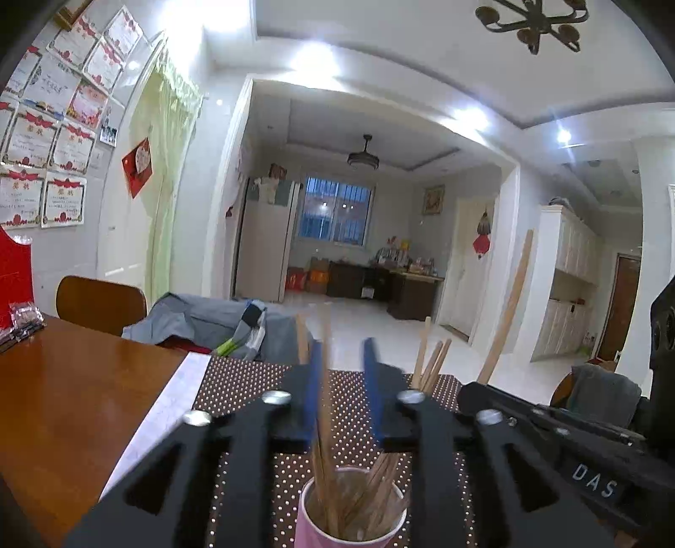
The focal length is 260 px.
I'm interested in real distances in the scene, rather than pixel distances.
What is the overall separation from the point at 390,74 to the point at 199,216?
202.4 cm

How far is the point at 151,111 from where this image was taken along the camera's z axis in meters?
1.027

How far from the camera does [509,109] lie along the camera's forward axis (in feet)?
5.394

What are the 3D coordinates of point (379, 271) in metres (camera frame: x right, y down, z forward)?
(0.690, -0.193, 4.558)

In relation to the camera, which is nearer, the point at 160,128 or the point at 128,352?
the point at 128,352

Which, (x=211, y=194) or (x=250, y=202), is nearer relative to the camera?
(x=211, y=194)

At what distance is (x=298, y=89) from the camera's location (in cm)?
189.8

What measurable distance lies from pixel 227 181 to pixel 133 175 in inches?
36.37

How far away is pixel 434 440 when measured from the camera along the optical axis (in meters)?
0.057

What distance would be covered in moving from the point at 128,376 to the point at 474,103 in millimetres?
2855

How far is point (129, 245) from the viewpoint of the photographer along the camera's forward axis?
4.289 ft

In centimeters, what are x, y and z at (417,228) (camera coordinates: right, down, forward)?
(143.0, -99.0, 455.4)

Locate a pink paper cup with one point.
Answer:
(350, 523)

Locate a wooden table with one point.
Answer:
(63, 401)

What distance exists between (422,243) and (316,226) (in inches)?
74.79

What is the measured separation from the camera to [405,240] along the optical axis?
4.821 metres

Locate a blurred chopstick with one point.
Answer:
[324,380]

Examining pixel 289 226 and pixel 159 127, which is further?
pixel 289 226

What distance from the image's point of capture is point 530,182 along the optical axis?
2428mm

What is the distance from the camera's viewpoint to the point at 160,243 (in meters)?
1.701
